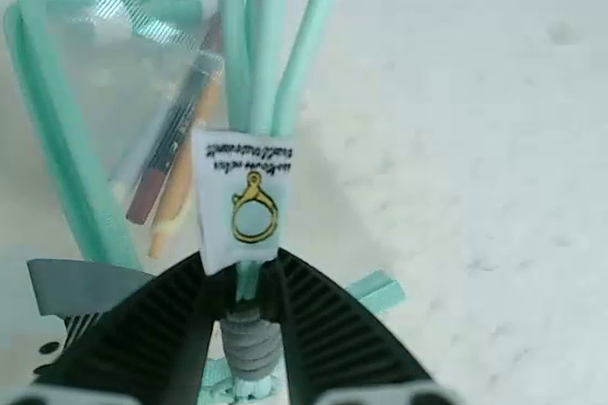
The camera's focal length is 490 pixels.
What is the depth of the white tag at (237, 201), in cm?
12.2
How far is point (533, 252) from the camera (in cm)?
32.7
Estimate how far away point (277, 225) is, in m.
0.123
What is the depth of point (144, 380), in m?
0.087
